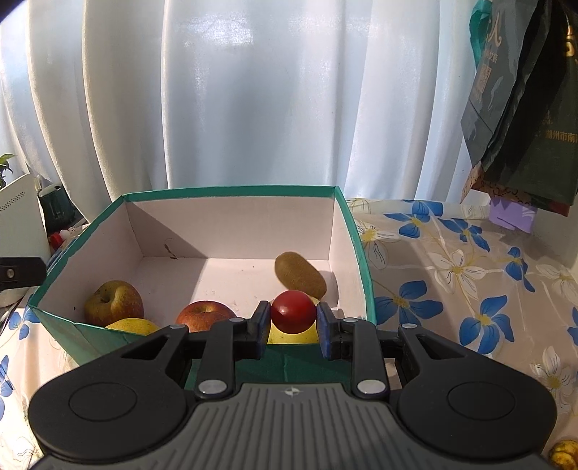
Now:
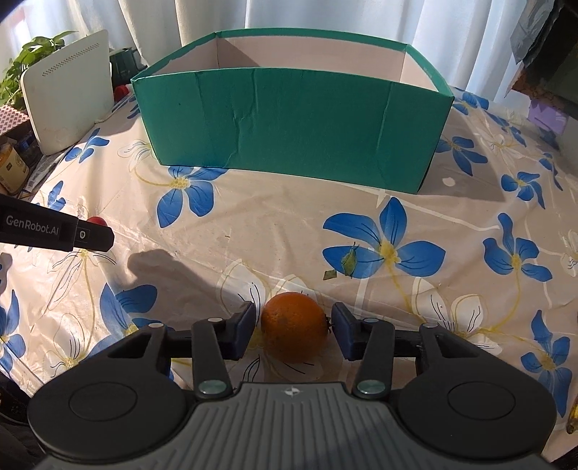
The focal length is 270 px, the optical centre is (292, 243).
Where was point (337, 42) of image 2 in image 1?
[251, 198]
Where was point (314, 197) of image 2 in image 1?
hidden
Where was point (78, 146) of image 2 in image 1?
[18, 312]
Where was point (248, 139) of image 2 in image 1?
hidden
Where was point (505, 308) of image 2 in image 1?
out of view
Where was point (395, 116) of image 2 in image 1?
[299, 368]
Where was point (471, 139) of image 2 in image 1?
[422, 278]
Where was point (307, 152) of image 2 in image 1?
hidden
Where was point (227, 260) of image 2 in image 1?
out of view
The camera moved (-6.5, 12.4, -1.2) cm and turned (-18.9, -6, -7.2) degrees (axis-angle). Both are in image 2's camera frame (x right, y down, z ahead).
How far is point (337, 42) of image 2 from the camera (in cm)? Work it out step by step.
Same point in image 1: (251, 198)
Lens distortion: too large to triangulate
Depth ≈ 29.3 cm
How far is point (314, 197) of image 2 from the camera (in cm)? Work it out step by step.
Same point in image 1: hidden, so can't triangulate
Depth ≈ 23.9 cm
